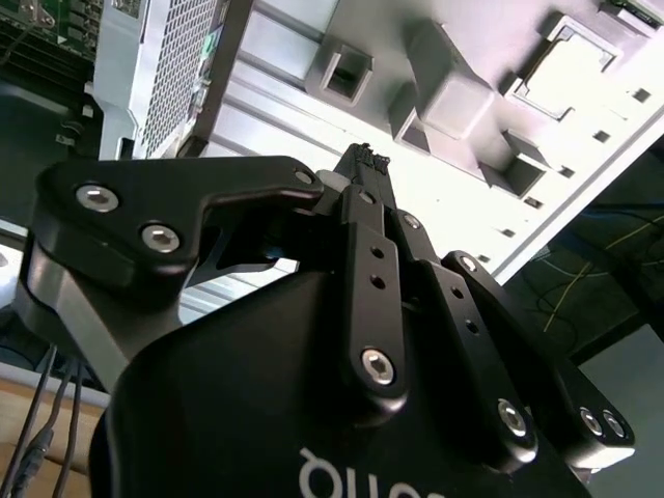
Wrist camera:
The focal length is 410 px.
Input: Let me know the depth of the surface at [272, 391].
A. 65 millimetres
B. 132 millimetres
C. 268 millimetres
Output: A
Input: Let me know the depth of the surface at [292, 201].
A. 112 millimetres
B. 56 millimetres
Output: A
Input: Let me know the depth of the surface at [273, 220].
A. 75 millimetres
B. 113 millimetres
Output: B
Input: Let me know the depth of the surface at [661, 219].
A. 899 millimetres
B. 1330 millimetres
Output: B
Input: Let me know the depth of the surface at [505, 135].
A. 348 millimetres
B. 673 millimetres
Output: A
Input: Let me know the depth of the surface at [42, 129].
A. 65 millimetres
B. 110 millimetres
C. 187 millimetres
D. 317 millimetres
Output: D
